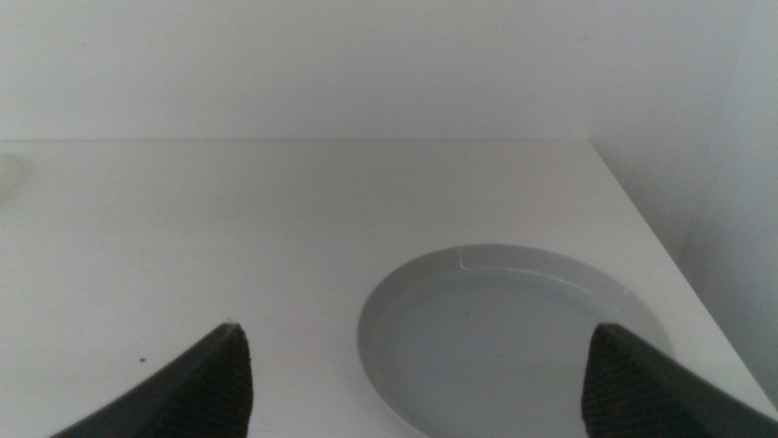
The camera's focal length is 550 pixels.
Question: How far is the grey bowl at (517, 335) in front of your fingers, counting only the gripper's forward direction (m)? Reply in plain English.
Answer: The along-axis distance from the fingertips to the grey bowl works out to 0.207 m.

Question: How far left or right of the fingertips is the grey bowl (m)? Reply in plain English.
Answer: Lining my fingers up with the grey bowl takes a sideways move of 0.077 m to the right.

